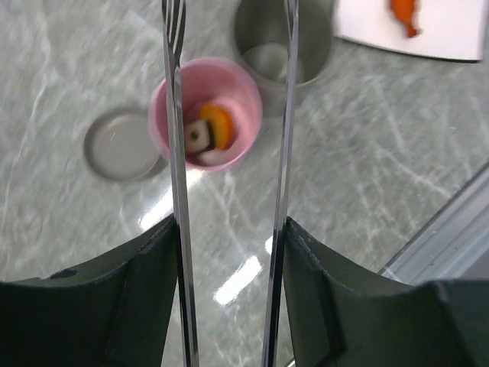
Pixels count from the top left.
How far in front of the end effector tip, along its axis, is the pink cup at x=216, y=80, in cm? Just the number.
22.9
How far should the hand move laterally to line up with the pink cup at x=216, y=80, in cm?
left by 2.8
